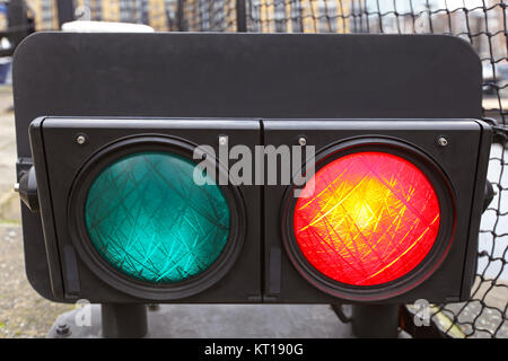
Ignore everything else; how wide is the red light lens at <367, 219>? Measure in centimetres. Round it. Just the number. 20
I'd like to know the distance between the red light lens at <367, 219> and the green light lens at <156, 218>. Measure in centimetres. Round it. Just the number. 28
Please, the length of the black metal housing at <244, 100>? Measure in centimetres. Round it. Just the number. 68
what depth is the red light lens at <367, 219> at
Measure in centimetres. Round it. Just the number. 91
